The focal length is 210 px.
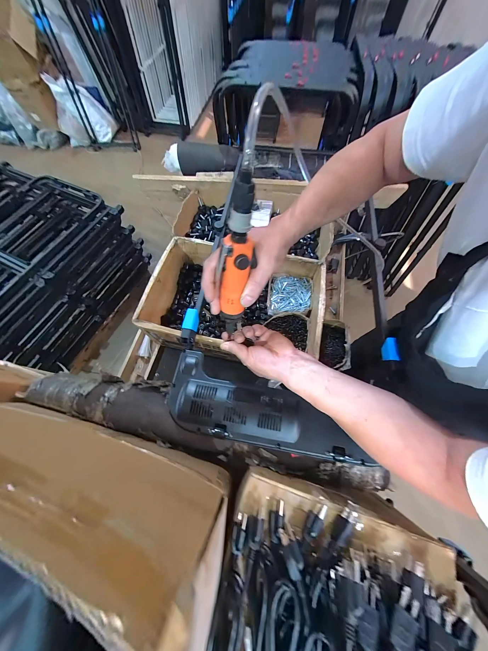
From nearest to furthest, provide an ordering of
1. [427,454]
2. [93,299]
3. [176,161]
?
[427,454] < [176,161] < [93,299]

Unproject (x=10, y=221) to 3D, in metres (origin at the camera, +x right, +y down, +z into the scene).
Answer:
(-1.398, -0.619, 1.245)

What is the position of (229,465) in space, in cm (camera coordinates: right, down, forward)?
(-3.3, 31.7, 47.1)

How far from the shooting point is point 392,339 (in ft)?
1.551

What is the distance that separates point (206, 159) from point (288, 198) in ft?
1.342

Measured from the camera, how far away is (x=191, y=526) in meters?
0.234

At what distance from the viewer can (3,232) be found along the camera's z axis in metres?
1.205

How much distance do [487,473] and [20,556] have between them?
1.253 feet

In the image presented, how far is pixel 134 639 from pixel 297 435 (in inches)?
13.47

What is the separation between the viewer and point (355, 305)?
1389 mm

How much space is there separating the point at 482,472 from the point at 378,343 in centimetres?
79.9

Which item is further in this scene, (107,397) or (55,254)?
(55,254)

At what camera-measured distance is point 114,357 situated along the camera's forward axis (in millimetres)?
1564

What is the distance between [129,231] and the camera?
129.3 cm

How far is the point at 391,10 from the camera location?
1.389 metres

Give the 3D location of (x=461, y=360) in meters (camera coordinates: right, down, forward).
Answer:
(0.286, 0.046, 0.273)

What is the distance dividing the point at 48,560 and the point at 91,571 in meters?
0.027

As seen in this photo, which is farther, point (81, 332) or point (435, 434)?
point (81, 332)

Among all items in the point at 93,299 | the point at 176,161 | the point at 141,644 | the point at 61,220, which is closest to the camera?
the point at 141,644

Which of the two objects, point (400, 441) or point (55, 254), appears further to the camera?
point (55, 254)

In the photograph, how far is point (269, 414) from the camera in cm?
42.8

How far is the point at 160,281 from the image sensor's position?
2.206 feet

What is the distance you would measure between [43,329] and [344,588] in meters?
1.427
